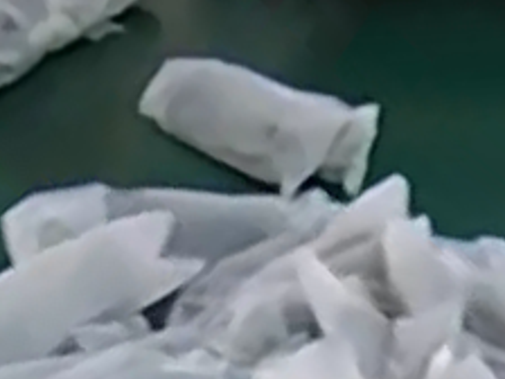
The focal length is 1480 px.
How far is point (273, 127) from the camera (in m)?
0.905
